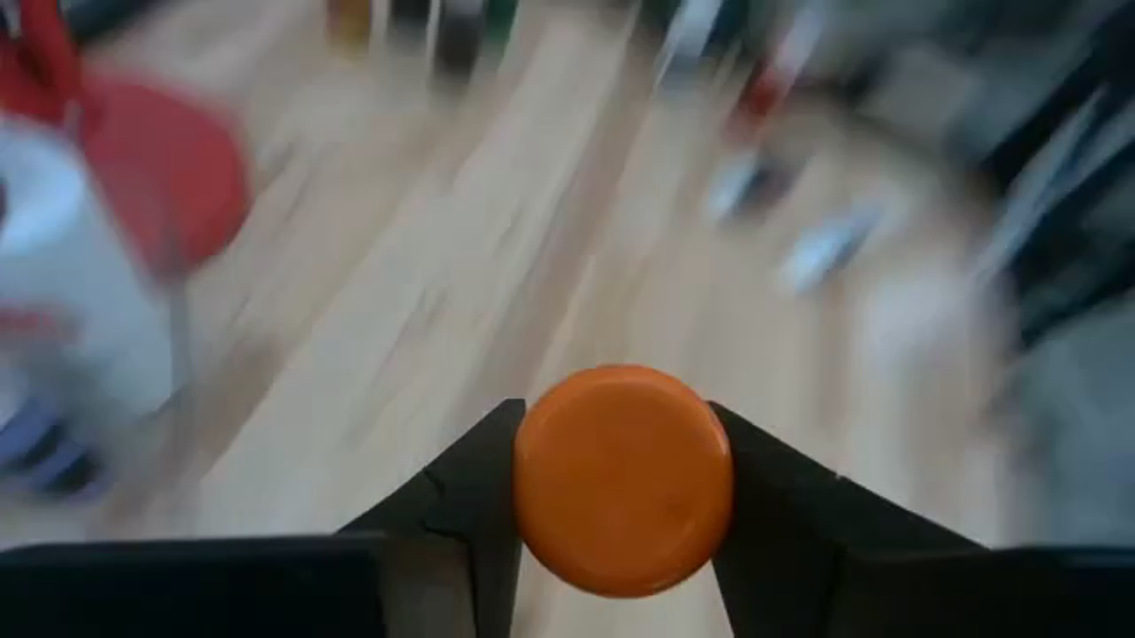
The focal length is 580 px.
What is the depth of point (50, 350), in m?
0.21
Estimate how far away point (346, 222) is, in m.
0.37
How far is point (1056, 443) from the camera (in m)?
0.47
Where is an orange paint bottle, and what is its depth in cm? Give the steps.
Pixel: (623, 479)
Edges: (623, 365), (623, 598)
Size in the image = 598 − 365 = 233 px
Actual size ≈ 3.2 cm
Depth = focal length × actual size / size in the image = 580 × 3.2 / 233 = 8.0 cm
